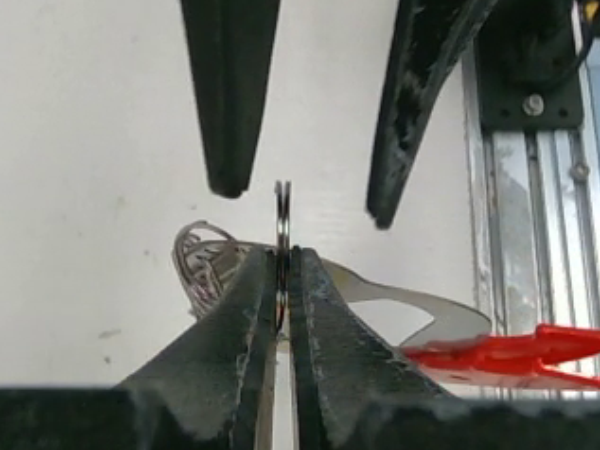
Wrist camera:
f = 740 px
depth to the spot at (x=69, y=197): 50.5 centimeters
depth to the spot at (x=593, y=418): 3.4 centimeters
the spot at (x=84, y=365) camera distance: 47.1 centimeters
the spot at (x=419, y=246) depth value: 48.8 centimeters
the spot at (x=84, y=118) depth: 52.2 centimeters
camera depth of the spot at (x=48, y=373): 47.0 centimeters
